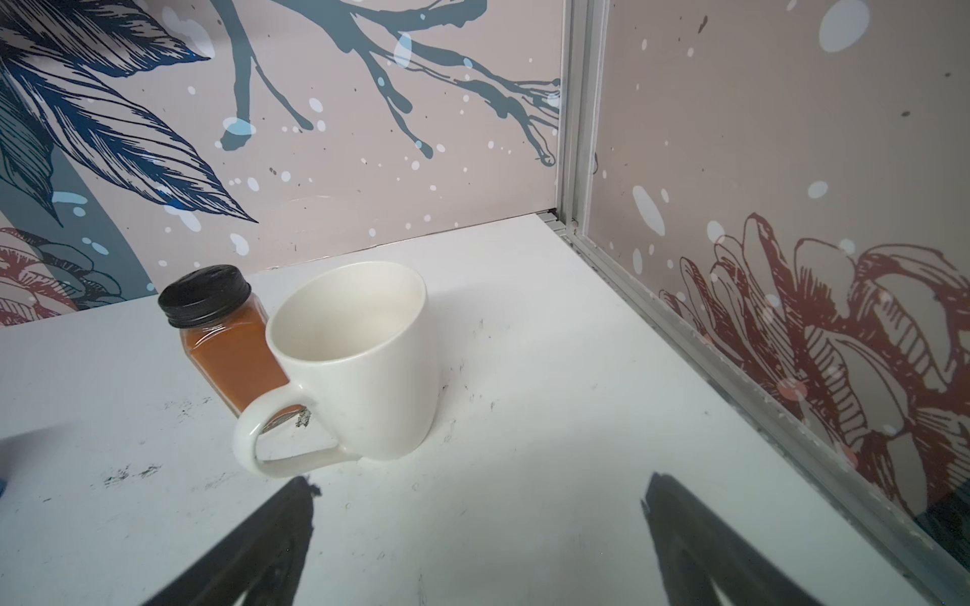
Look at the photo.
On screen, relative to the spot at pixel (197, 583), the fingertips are higher.
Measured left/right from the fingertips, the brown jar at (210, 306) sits 156 millimeters left.
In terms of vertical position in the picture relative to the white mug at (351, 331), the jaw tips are further down.
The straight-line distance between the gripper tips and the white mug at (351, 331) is 156 millimeters.
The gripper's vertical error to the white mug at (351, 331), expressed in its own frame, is 29 millimeters down.
